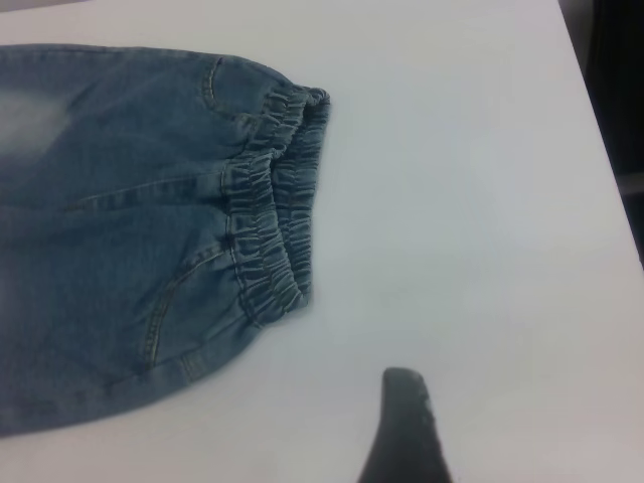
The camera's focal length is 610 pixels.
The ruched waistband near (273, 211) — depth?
50.9 cm
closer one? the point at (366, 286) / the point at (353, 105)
the point at (366, 286)
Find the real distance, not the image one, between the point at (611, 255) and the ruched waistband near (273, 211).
26.1 cm
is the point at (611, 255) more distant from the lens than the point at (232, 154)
no
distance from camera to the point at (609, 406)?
39.8 cm
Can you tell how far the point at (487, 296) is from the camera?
45.0 cm
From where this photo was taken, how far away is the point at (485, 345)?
43.1 cm
